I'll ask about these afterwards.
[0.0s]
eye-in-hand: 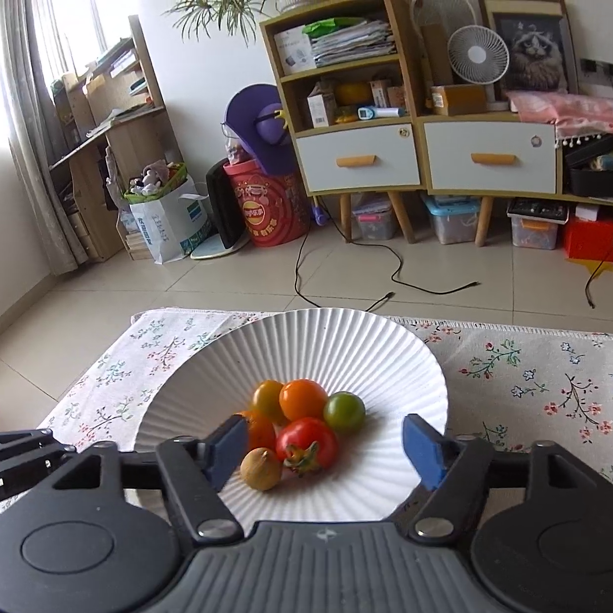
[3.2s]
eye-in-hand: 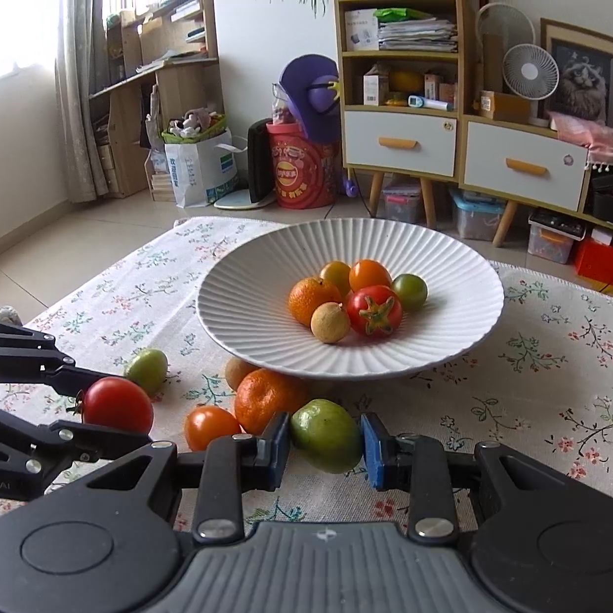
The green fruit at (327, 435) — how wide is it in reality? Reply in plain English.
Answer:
The green fruit at (327, 435) is roughly 30 millimeters across.
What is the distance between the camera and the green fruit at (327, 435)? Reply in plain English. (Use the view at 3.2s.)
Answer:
Looking through the camera, the green fruit at (327, 435) is about 128 millimeters away.
